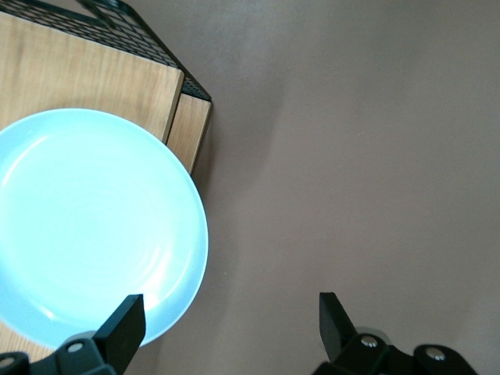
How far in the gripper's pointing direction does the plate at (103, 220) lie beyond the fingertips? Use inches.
2.8 in
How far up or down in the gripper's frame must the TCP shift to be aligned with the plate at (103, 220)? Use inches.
Up 1.1 in
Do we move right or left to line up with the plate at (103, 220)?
Left
